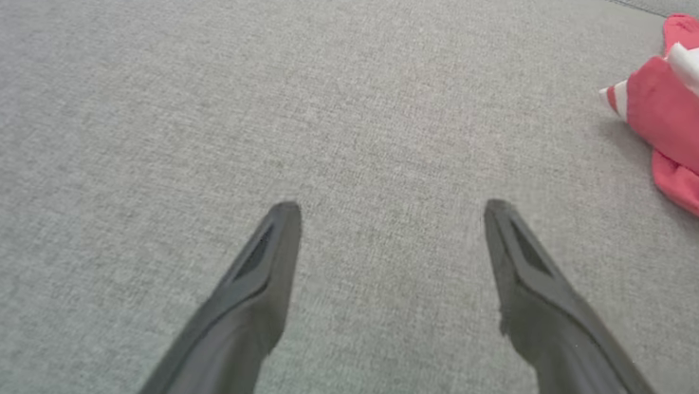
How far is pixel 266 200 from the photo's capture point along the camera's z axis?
164mm

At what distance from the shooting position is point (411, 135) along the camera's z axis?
0.192 meters

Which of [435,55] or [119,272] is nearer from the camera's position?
[119,272]

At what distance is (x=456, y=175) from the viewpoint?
0.180m

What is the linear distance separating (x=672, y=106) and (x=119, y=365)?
22.2cm

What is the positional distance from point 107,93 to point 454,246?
0.148 metres

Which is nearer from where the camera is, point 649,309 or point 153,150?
point 649,309

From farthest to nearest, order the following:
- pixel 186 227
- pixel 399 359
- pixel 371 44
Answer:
1. pixel 371 44
2. pixel 186 227
3. pixel 399 359

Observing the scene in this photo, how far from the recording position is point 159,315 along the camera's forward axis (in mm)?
138

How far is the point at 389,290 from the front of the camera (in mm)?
147

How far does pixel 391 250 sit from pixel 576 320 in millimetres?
87

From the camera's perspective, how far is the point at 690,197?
0.173 m

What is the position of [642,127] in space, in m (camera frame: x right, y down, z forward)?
(0.131, -0.031, 0.194)

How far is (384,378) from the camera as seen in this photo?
0.431ft

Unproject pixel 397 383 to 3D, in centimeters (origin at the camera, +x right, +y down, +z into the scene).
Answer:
(1.4, 5.2, 13.1)

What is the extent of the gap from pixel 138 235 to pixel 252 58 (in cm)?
10.1

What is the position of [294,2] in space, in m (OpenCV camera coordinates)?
(-0.031, -0.110, 0.259)

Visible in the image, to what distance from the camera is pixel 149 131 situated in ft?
0.587

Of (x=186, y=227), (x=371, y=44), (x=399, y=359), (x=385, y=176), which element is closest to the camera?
(x=399, y=359)

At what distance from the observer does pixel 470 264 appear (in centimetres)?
15.5

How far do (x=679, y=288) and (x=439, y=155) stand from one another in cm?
10.0

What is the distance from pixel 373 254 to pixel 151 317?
2.67 inches

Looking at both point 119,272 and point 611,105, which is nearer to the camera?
point 119,272
